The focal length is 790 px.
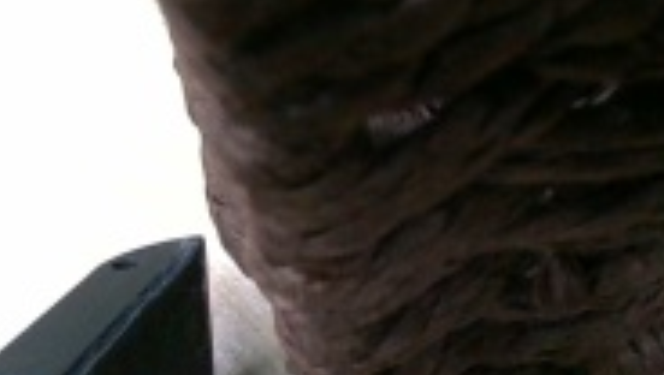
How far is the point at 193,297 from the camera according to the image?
0.086 metres

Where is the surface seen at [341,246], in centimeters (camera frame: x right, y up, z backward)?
(0.1, -0.3, -4.2)

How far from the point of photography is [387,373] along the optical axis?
0.061 m

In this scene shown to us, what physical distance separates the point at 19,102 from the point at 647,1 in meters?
0.116

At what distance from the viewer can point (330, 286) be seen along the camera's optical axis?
1.76 inches

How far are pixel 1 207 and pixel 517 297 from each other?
89 millimetres

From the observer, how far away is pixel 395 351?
5.6 centimetres

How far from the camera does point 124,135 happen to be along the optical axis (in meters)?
0.126

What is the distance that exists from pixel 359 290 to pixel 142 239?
0.230 ft

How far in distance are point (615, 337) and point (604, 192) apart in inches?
1.12

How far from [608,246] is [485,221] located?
14 mm

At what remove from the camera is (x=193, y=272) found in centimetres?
8.7

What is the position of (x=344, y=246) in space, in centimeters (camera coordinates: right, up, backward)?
(0.1, -0.3, -4.2)

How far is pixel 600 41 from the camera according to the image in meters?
0.036

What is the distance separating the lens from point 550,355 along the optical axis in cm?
7.1

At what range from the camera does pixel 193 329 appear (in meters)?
0.085

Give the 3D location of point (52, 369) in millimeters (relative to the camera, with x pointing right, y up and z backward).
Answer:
(-22, -14, -64)
